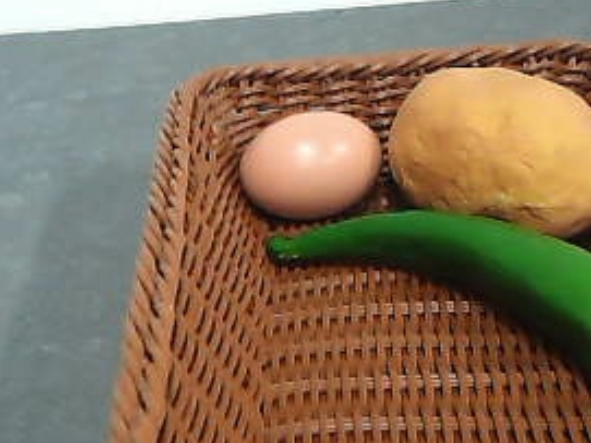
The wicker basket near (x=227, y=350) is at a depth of 30.7 cm.
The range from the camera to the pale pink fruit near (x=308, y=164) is 39.9 cm.
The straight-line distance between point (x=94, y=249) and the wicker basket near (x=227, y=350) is 13.8 cm.
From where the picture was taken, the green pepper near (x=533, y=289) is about 32.4 cm away.
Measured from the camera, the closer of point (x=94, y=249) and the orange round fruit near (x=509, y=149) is the orange round fruit near (x=509, y=149).
